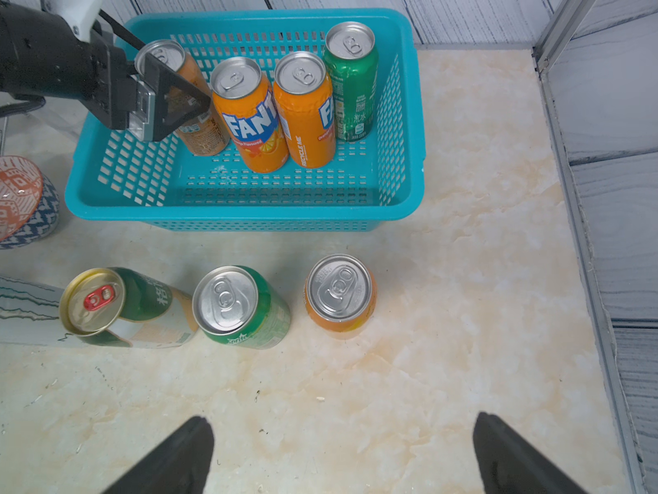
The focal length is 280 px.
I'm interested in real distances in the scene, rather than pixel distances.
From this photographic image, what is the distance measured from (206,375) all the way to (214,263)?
0.410ft

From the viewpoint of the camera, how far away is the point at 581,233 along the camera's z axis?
35.1cm

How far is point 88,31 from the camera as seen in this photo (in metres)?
0.238

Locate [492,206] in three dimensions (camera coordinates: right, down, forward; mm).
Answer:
(219, -49, 361)

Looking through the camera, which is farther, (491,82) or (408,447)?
(491,82)

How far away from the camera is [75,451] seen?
301mm

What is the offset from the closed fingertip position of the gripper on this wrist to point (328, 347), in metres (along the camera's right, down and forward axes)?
(-0.006, 0.054, 0.224)

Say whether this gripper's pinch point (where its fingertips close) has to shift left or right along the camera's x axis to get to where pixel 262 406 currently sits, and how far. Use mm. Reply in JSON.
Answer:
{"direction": "left", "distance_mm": 78}

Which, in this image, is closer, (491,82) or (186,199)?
(186,199)

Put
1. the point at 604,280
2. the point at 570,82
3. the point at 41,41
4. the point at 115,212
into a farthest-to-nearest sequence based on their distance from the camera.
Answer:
the point at 570,82 → the point at 604,280 → the point at 115,212 → the point at 41,41

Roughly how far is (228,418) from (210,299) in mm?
151

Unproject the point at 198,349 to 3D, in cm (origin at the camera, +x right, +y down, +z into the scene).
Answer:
(-15.1, 11.3, 32.6)

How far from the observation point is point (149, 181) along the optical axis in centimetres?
36.3

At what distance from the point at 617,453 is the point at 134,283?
500 mm

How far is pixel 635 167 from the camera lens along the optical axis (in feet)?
1.064

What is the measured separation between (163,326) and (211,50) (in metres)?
0.328

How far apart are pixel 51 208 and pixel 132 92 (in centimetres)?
21.3

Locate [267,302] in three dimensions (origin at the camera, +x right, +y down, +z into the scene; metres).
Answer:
(-0.052, 0.045, 0.238)

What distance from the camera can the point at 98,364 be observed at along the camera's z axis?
1.080 ft

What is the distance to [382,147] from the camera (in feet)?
1.187

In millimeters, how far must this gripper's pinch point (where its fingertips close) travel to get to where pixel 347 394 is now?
227

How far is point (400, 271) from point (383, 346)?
86mm

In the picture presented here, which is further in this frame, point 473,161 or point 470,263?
point 473,161

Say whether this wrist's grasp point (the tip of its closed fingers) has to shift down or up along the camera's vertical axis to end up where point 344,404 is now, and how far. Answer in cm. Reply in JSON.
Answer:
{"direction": "down", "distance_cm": 10.5}

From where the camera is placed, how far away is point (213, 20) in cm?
35.5

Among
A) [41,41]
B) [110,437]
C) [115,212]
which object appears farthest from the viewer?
[110,437]

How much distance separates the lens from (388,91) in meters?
0.354
